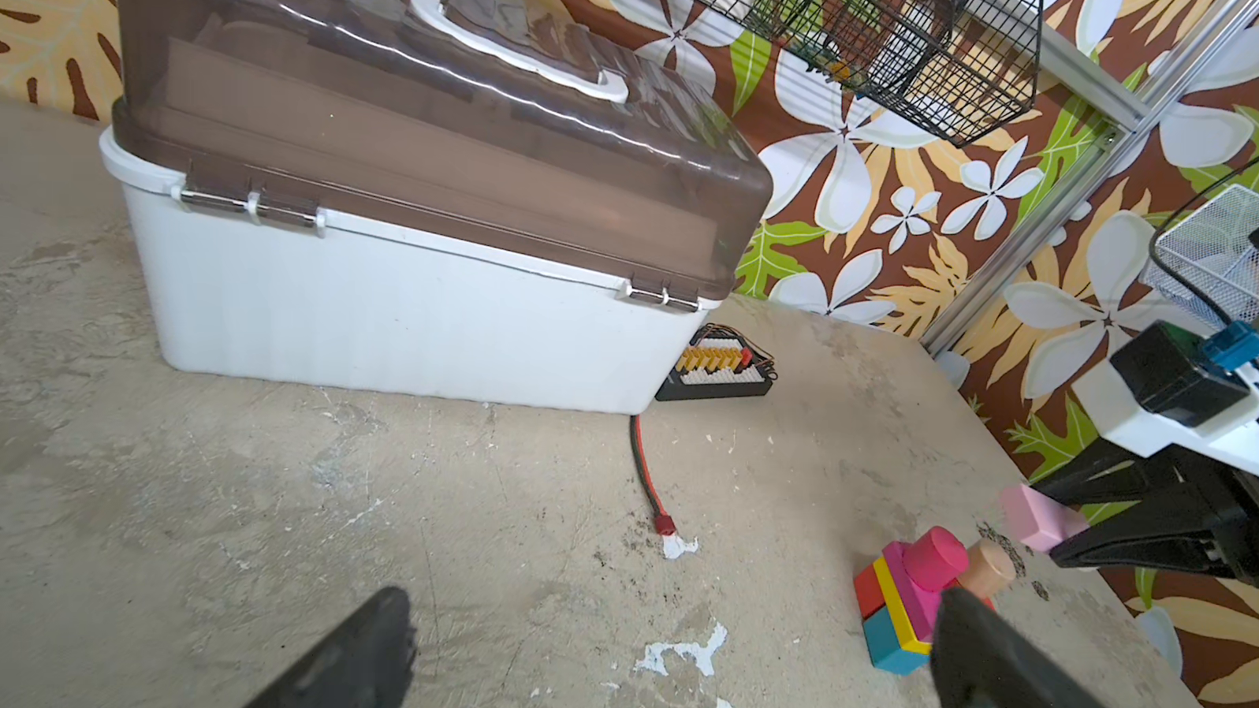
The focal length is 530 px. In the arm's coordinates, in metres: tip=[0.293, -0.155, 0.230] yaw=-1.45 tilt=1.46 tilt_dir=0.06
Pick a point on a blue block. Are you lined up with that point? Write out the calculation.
Blue block: at (899, 662)
Going straight down, the gripper lands: below the picture
Error right in the picture ≈ 0.278 m
Error up in the picture ≈ 0.131 m
Picture right, in the arm's axes = (cos(yaw), sin(yaw)) = (cos(-1.45), sin(-1.45)) = (0.121, -0.993)
Picture up, in the arm's axes = (-sin(yaw), cos(yaw)) = (0.993, 0.121)
Move = error right × picture right + error up × picture up = 0.278 × (0.121, -0.993) + 0.131 × (0.993, 0.121) = (0.164, -0.260) m
Target = tip + move = (0.293, -0.155) + (0.164, -0.260) = (0.457, -0.415) m
Distance to move = √(0.164² + (-0.260)²) = 0.307 m
Lined up (within 0.02 m)? 0.307 ≥ 0.02, so no
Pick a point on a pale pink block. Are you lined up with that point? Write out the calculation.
Pale pink block: at (1041, 524)
Going straight down, the gripper lands: below the picture
Error right in the picture ≈ 0.260 m
Error up in the picture ≈ 0.136 m
Picture right, in the arm's axes = (cos(yaw), sin(yaw)) = (cos(-1.45), sin(-1.45)) = (0.121, -0.993)
Picture up, in the arm's axes = (-sin(yaw), cos(yaw)) = (0.993, 0.121)
Move = error right × picture right + error up × picture up = 0.260 × (0.121, -0.993) + 0.136 × (0.993, 0.121) = (0.167, -0.242) m
Target = tip + move = (0.293, -0.155) + (0.167, -0.242) = (0.460, -0.397) m
Distance to move = √(0.167² + (-0.242)²) = 0.294 m
Lined up (within 0.02 m)? 0.294 ≥ 0.02, so no
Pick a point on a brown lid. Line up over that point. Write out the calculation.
Brown lid: at (337, 74)
Going straight down, the gripper lands: below the picture
Error right in the picture ≈ -0.150 m
Error up in the picture ≈ 0.202 m
Picture right, in the arm's axes = (cos(yaw), sin(yaw)) = (cos(-1.45), sin(-1.45)) = (0.121, -0.993)
Picture up, in the arm's axes = (-sin(yaw), cos(yaw)) = (0.993, 0.121)
Move = error right × picture right + error up × picture up = -0.150 × (0.121, -0.993) + 0.202 × (0.993, 0.121) = (0.182, 0.173) m
Target = tip + move = (0.293, -0.155) + (0.182, 0.173) = (0.475, 0.018) m
Distance to move = √(0.182² + 0.173²) = 0.251 m
Lined up to begin with (within 0.02 m)? 0.251 ≥ 0.02, so no
